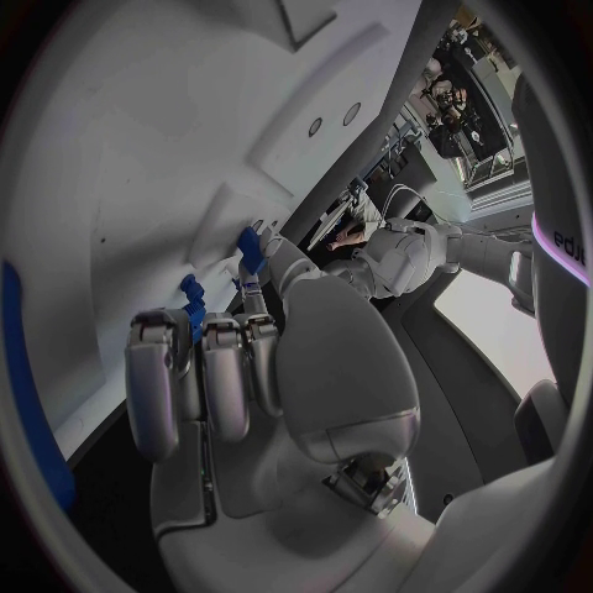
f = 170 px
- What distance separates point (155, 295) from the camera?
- 8.7cm
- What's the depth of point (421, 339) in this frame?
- 180.7cm
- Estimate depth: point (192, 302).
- 11.3cm
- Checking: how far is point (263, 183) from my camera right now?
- 11.0cm
